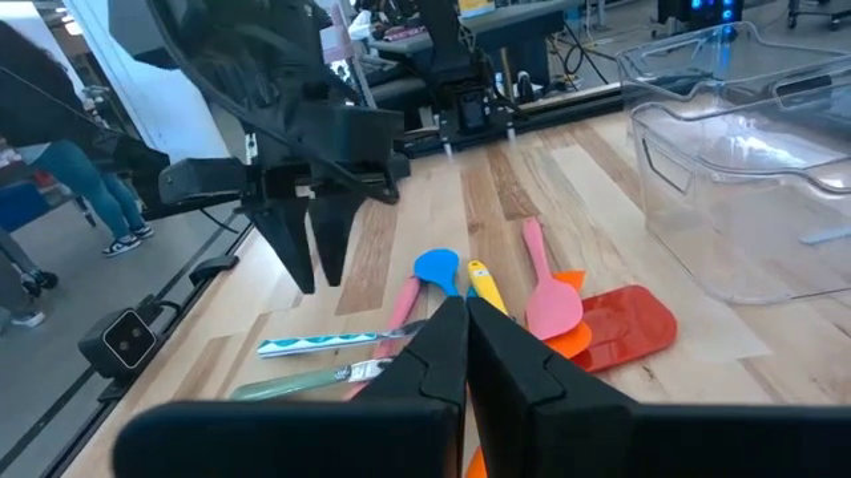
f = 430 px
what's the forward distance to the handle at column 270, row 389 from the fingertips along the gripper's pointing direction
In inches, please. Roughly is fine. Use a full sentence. The gripper's remaining advance to be level with the handle at column 270, row 389 is 7 inches.
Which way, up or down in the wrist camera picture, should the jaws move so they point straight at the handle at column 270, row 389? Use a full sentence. As shown by the wrist cam, the gripper reaches the handle at column 270, row 389 in aim by moving down.
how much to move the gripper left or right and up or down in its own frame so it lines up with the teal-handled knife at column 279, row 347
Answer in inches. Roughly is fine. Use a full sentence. In the tool frame, pointing the fingers straight at the teal-handled knife at column 279, row 347 calls for a shift of 5 inches to the left and 6 inches down.
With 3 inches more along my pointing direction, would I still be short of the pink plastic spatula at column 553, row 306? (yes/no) yes
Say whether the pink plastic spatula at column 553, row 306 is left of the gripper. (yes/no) no
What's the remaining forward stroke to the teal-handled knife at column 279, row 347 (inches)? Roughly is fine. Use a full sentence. Along where the gripper points, the separation between its tips and the teal-handled knife at column 279, row 347 is 9 inches.
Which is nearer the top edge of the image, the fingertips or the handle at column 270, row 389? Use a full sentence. The fingertips are nearer the top of the image than the handle at column 270, row 389.
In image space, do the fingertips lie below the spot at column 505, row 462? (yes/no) No.
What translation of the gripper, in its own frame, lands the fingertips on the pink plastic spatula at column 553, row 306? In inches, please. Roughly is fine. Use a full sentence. The hand-frame displacement from the fingertips to the pink plastic spatula at column 553, row 306 is 3 inches to the right, 4 inches down and 7 inches forward.
